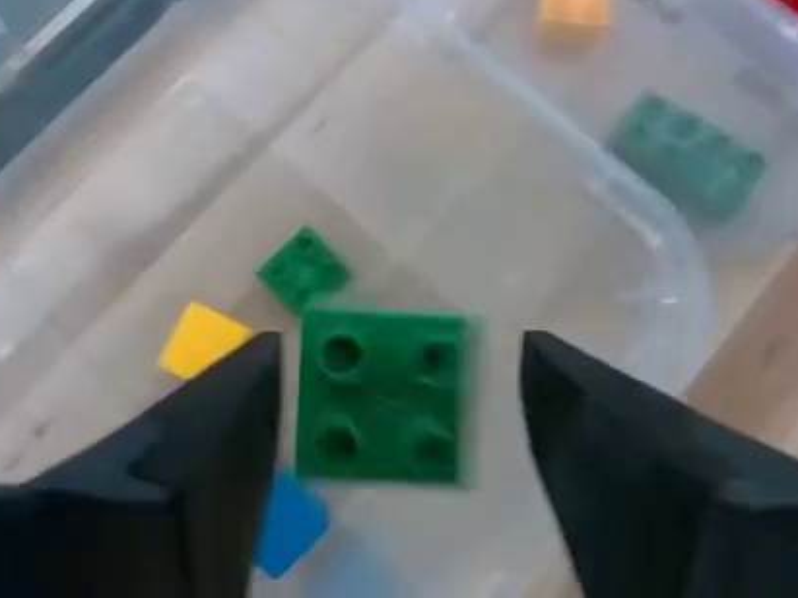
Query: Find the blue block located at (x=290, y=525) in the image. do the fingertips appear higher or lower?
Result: higher
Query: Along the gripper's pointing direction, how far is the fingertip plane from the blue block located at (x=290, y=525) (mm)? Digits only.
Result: 105
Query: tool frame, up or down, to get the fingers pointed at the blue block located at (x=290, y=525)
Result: down
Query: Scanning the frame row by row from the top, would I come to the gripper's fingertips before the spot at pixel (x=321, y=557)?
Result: yes
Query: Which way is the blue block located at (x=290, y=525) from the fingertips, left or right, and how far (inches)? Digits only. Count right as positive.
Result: -1.4
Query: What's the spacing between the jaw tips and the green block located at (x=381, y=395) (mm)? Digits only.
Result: 7
